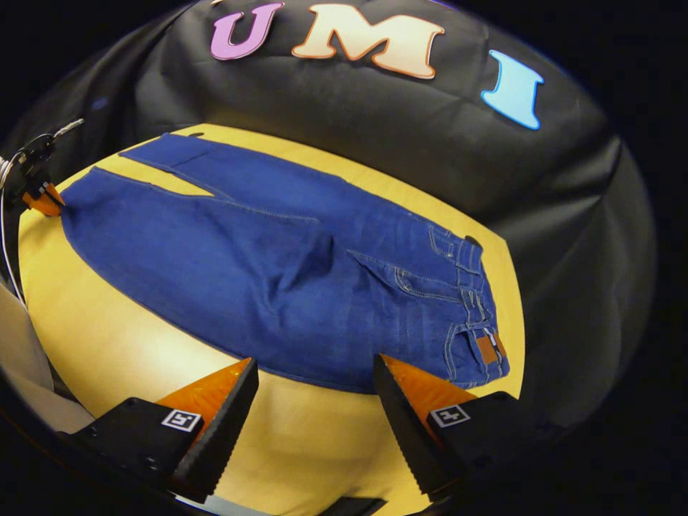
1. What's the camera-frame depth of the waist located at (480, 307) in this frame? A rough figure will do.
0.29 m
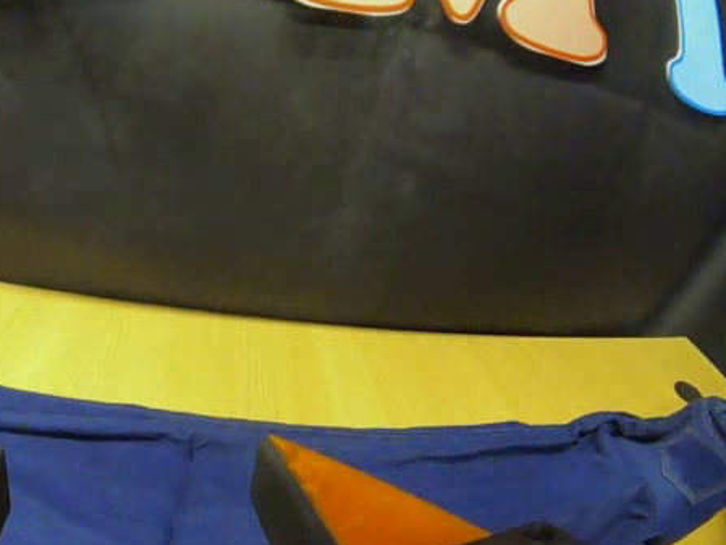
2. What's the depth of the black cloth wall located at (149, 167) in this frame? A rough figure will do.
0.38 m
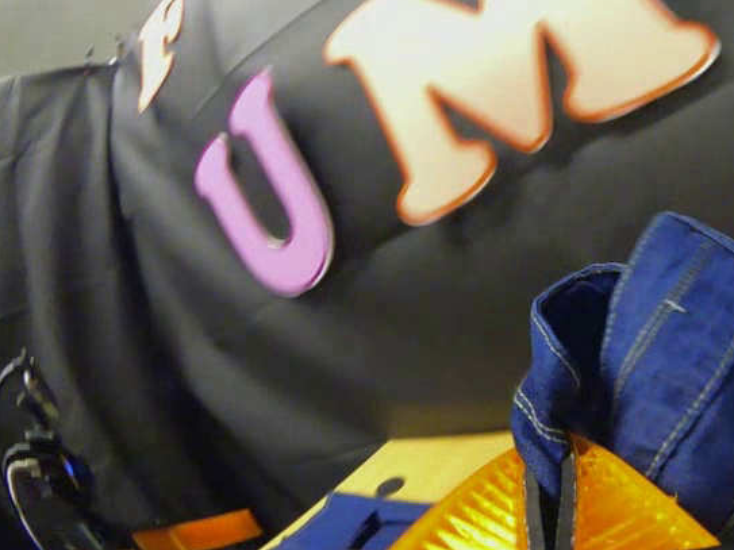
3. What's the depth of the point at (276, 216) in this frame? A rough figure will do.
0.65 m
